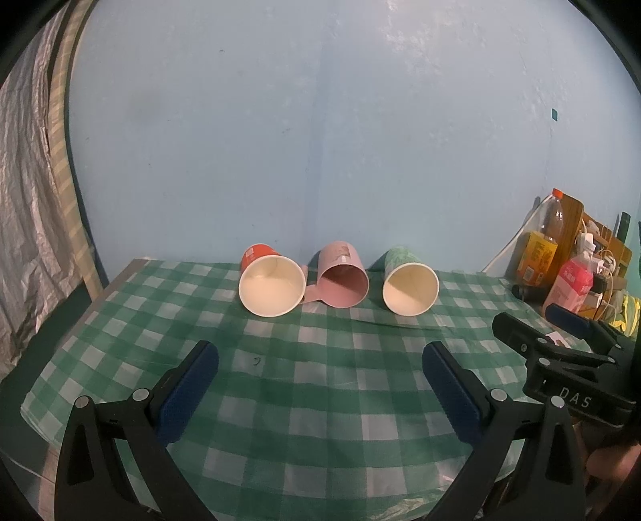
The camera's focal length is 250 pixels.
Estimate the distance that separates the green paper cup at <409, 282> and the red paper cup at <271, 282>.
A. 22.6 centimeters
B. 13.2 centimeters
A
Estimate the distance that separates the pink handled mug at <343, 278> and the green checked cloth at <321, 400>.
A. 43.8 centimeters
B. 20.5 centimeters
B
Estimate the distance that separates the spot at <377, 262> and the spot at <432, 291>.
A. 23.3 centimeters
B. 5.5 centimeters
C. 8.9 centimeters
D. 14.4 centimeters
D
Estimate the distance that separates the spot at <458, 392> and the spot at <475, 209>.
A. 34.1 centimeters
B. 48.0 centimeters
B
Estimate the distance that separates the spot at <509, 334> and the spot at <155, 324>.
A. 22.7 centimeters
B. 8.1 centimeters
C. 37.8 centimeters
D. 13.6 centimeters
C
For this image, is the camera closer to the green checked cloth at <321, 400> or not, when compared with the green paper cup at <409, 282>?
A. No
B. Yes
B
